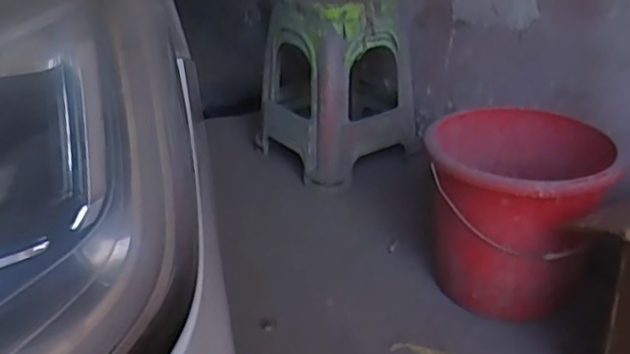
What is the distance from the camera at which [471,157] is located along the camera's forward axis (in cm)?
136.8

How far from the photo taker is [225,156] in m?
1.779

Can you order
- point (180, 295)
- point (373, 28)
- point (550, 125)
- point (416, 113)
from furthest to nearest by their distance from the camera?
point (416, 113) → point (373, 28) → point (550, 125) → point (180, 295)

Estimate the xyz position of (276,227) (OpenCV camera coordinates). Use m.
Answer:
(-0.094, 0.122, 1.475)

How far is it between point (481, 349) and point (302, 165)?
0.796 meters

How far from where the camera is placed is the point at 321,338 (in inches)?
46.76

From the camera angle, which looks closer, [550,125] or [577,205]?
[577,205]

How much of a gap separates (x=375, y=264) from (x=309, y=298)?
195 mm

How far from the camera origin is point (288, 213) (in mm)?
1540

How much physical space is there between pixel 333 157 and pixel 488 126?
18.72 inches

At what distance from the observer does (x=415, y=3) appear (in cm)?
176.1

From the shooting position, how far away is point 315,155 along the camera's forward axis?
5.551ft

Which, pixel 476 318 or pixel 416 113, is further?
pixel 416 113

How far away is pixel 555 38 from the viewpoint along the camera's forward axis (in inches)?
55.04

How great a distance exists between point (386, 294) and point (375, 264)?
108 mm

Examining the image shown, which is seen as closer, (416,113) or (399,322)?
(399,322)

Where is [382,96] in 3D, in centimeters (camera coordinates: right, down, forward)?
(22.5, -27.0, 203.4)

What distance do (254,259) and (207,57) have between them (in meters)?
1.307

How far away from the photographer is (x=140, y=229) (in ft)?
0.855

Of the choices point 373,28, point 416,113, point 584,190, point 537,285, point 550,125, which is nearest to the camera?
point 584,190

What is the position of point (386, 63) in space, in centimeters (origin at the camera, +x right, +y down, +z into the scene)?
(23.4, -37.1, 197.8)

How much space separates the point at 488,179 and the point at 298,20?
0.774 metres

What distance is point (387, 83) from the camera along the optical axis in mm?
2009
